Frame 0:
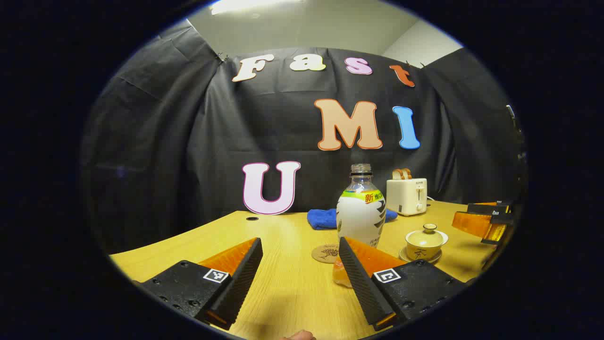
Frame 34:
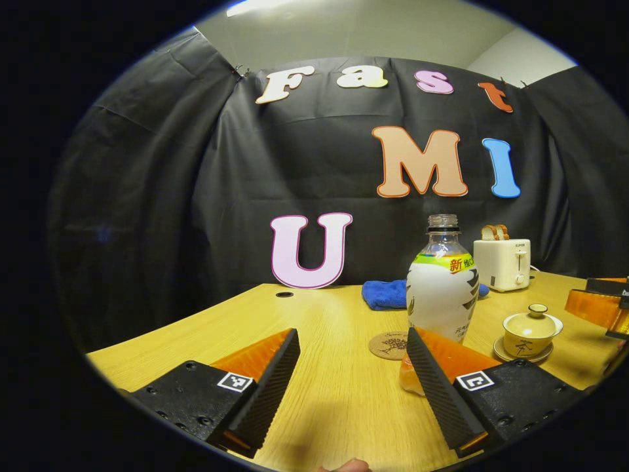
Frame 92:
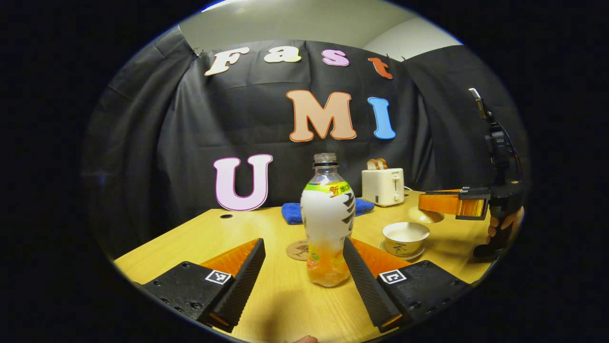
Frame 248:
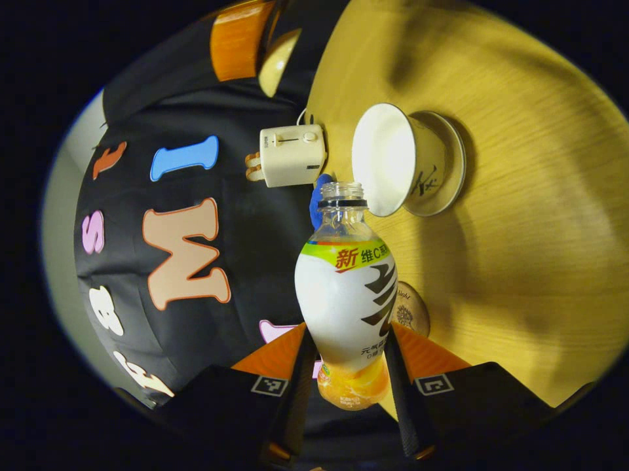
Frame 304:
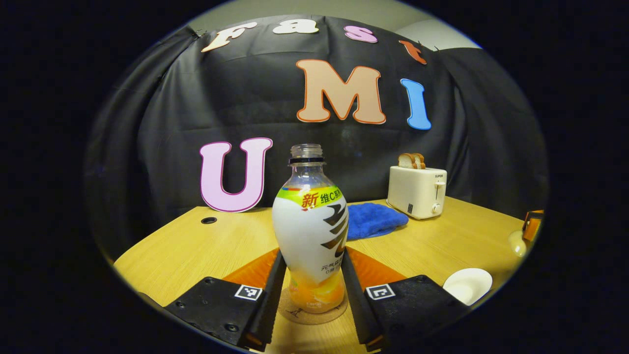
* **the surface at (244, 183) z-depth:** 0.534 m.
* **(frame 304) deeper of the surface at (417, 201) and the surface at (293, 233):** The surface at (417, 201).
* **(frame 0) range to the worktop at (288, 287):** 0.180 m.
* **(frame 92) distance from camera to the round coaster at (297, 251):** 0.288 m.
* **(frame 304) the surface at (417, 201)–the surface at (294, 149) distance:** 0.411 m.
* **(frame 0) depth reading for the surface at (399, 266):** 0.066 m.
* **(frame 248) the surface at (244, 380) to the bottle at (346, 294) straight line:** 0.065 m.
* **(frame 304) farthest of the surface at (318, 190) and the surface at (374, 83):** The surface at (374, 83).
